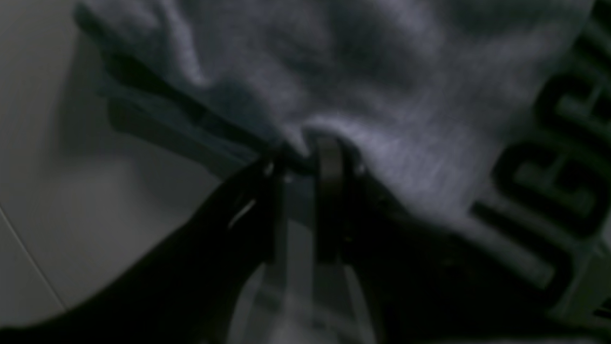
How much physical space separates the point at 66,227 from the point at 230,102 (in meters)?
0.10

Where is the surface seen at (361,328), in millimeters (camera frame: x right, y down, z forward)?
(27, 75, 140)

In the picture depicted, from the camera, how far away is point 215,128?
12.3cm

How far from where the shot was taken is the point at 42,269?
136mm

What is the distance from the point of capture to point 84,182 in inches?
5.37

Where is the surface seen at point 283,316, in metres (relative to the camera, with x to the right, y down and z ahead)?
(-0.010, 0.069, 0.140)

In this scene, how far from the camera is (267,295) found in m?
0.14

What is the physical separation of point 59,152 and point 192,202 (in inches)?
2.56

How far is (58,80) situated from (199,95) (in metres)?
0.07

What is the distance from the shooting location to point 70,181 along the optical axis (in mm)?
136

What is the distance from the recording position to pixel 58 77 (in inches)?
5.32

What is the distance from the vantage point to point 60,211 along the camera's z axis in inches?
5.36

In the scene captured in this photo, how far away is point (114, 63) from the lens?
128 mm

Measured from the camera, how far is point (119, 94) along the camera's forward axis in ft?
0.43

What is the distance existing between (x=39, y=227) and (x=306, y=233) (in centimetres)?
12.4

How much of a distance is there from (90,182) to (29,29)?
0.07 meters

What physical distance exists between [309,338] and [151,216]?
0.10m

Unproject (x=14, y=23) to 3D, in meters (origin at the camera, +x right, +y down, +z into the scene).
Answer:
(-0.133, -0.068, 0.133)
